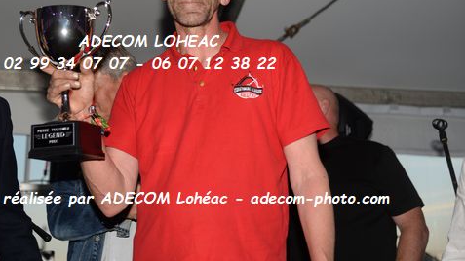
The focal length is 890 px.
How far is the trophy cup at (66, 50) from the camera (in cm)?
198.0
